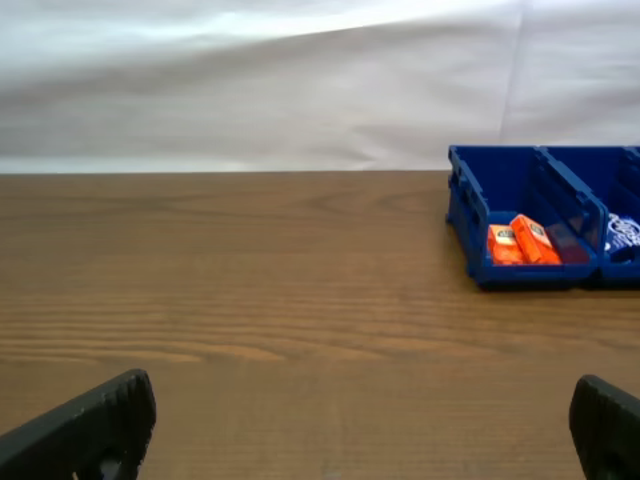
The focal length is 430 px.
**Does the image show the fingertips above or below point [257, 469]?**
In the image, the fingertips are above point [257, 469].

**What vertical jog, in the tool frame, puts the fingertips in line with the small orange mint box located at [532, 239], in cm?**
The gripper should go 10.1 centimetres down.

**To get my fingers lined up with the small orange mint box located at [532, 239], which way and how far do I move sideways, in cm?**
Close to 14.6 centimetres to the right.

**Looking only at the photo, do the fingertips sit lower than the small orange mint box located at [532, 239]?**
Yes.

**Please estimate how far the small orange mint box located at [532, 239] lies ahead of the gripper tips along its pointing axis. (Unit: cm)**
Approximately 29.4 centimetres.

